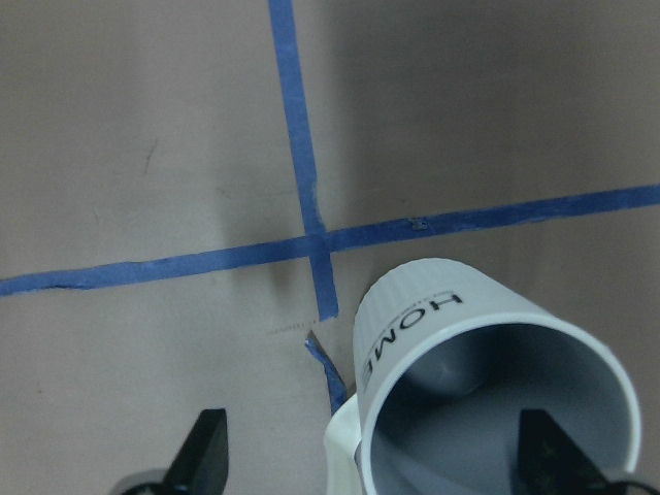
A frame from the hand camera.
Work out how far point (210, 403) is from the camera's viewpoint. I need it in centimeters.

23.8 cm.

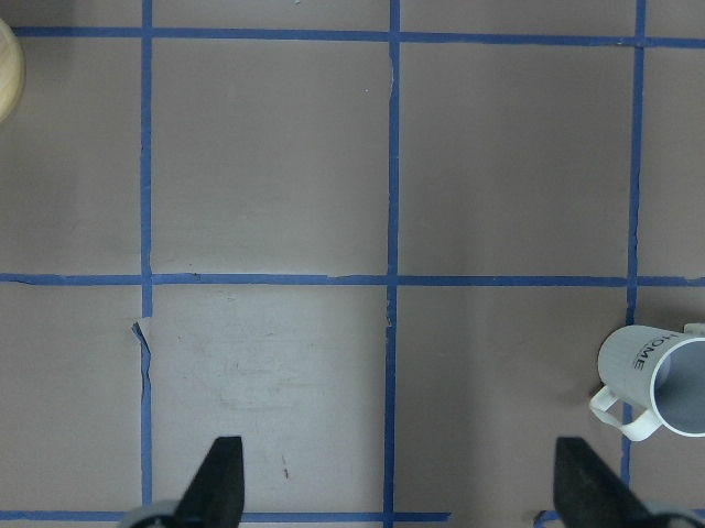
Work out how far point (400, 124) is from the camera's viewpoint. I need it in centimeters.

50.2 cm.

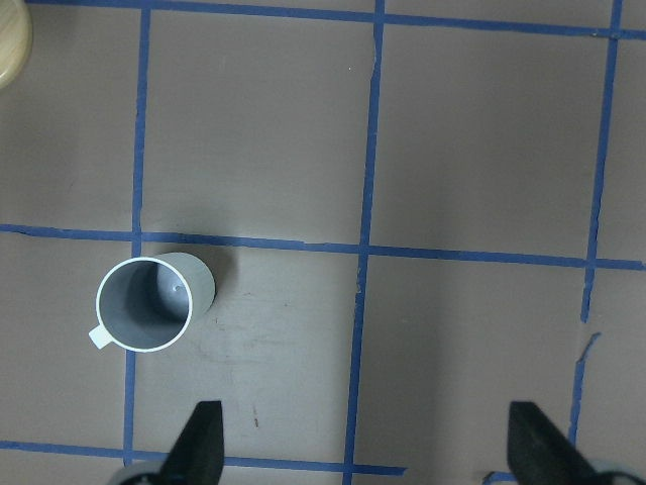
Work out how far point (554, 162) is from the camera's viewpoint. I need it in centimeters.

49.0 cm.

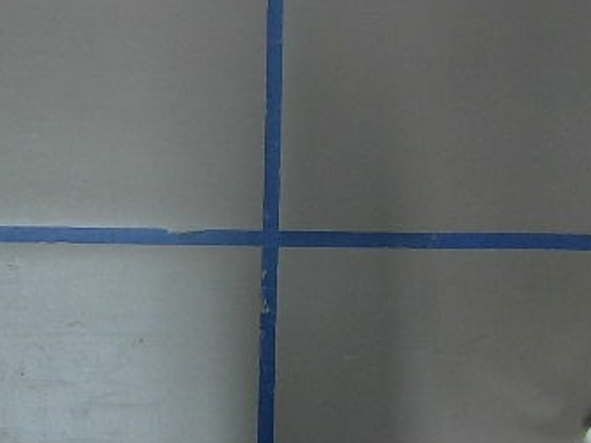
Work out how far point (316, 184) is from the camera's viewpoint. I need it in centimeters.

51.1 cm.

